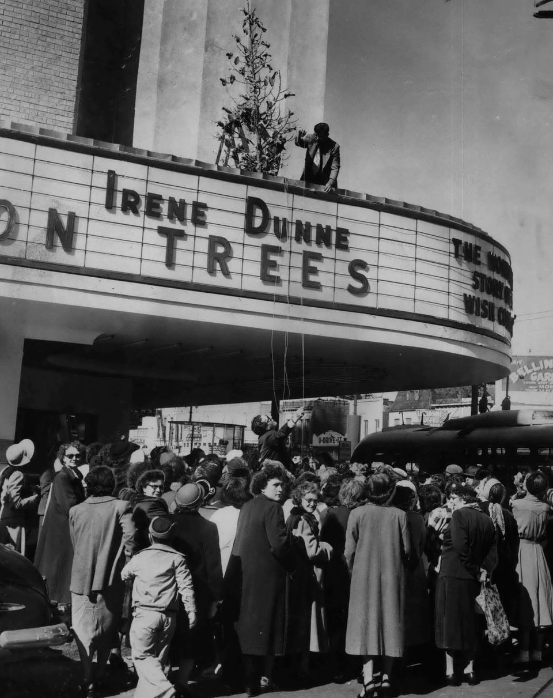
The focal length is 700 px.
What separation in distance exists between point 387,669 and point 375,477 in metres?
1.58

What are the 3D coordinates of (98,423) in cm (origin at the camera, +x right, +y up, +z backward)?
(-460, -192, -1820)

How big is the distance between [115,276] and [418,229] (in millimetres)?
6025

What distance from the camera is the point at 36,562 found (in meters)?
6.80

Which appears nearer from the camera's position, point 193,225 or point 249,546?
point 249,546

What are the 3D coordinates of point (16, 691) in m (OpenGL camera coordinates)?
(-2.01, -2.65, -5.46)

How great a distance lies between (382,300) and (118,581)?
8569mm

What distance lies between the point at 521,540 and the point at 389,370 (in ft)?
32.0

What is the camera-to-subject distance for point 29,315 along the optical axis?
11.6 m

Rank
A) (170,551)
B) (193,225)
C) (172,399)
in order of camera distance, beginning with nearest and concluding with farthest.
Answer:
(170,551) → (193,225) → (172,399)

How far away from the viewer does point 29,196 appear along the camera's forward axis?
34.6ft

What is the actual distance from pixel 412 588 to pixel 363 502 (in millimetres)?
858

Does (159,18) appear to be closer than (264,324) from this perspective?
No

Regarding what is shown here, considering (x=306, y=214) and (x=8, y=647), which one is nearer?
(x=8, y=647)

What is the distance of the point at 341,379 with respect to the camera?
19.5m

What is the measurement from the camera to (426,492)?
7.59 m

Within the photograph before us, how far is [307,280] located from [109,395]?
27.2ft

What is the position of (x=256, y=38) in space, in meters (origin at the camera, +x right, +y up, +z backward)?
(-0.47, 7.14, -16.25)

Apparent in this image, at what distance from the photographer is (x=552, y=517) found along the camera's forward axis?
8.20 m

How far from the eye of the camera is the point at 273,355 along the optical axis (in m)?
15.3

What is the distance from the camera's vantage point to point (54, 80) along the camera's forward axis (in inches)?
579

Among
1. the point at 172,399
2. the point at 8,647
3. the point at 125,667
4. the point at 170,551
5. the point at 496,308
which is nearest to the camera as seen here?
the point at 8,647

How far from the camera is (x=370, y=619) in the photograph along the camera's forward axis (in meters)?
5.81
